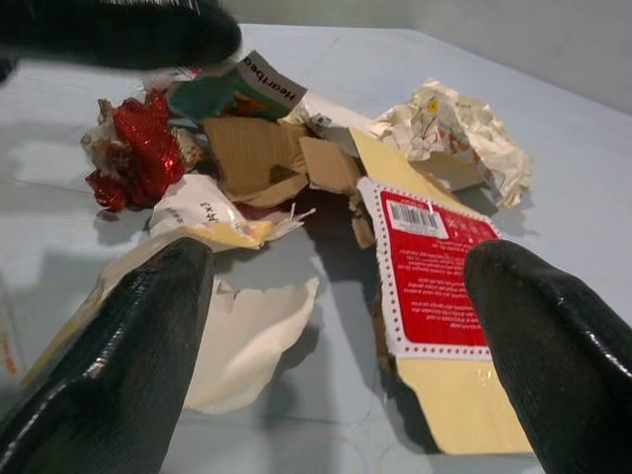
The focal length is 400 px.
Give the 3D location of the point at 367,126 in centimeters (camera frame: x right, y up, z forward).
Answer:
(4.4, 8.9, 34.0)

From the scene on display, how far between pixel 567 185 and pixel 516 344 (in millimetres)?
326

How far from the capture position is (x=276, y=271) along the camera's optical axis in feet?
0.659

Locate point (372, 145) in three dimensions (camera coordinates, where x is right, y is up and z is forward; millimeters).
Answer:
(34, 51, 238)

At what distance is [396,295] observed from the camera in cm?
16.6

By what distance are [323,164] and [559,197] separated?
0.719 ft

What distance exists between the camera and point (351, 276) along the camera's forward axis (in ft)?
0.682

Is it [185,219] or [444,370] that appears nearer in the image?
[444,370]

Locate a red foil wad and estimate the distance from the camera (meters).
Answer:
(133, 149), 0.203 meters

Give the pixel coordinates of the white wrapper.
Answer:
(247,337)

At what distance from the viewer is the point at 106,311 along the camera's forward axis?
0.065 meters

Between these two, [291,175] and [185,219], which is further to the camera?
[291,175]

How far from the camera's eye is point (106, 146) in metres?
0.195

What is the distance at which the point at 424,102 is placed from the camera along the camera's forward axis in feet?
1.038

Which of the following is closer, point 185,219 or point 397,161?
point 185,219

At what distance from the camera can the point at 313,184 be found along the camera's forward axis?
197 millimetres

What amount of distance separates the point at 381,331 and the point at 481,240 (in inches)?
2.99

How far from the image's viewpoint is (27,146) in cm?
24.0

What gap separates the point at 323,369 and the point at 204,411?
0.048m
